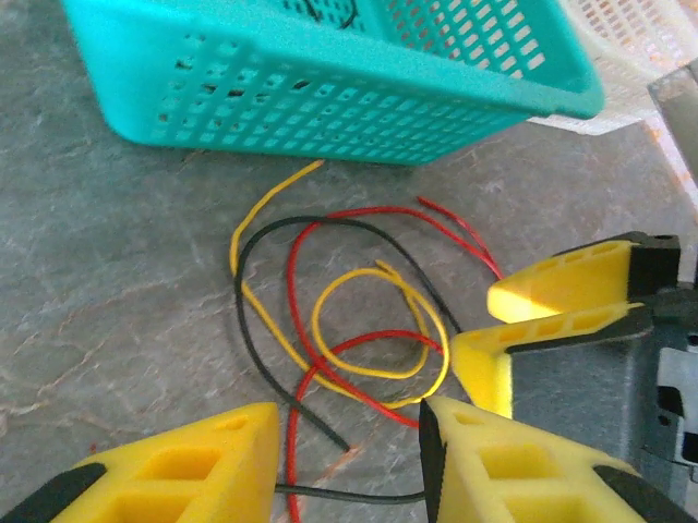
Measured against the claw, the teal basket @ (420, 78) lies right.
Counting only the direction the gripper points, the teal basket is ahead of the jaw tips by 9.0cm.
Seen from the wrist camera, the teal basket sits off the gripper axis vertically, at 6.5cm up.
